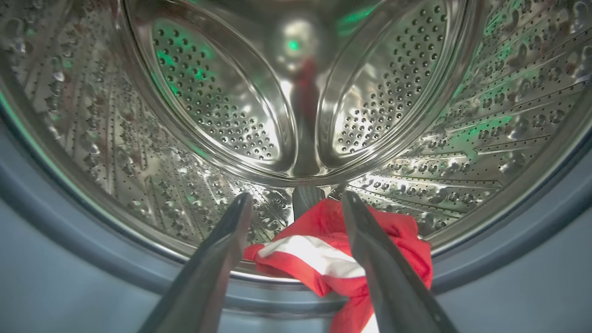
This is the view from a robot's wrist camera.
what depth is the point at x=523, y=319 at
4.0 in
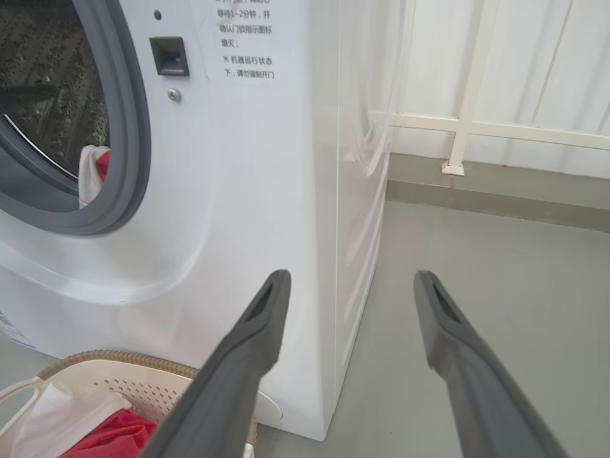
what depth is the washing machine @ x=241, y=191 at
8.7 in
